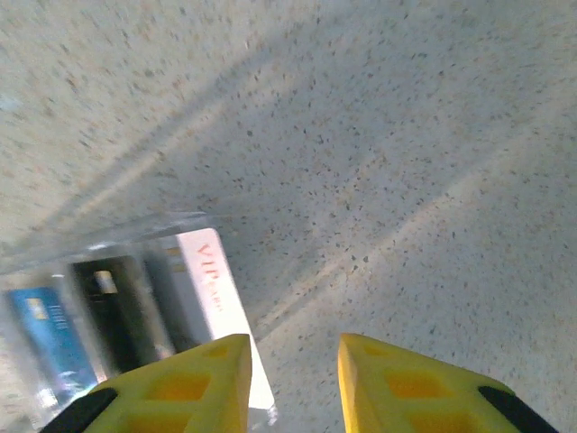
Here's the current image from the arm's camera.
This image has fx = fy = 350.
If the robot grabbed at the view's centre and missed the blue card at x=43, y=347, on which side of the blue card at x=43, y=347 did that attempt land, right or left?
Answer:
right
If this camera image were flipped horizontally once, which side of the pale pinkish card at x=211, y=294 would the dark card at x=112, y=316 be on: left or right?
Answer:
right
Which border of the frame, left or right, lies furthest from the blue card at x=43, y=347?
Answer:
right
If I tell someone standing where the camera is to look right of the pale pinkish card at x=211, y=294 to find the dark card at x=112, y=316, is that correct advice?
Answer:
no
